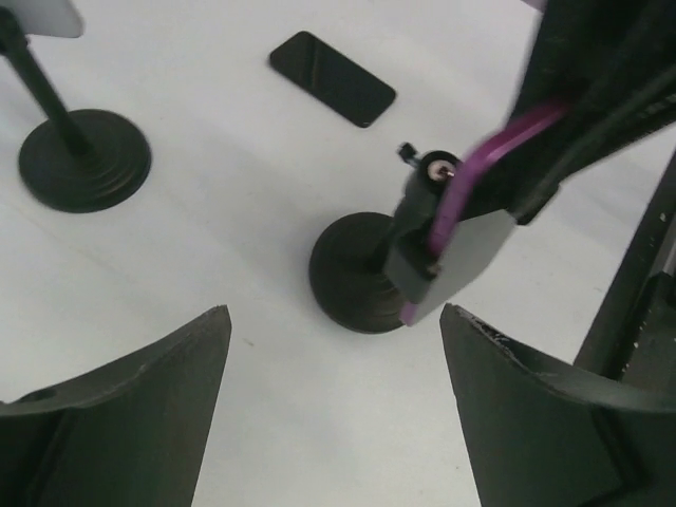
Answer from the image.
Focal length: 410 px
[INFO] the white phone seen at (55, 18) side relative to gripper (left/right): left
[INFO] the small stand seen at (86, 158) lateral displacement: left by 23 centimeters
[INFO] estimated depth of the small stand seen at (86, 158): 37 centimeters
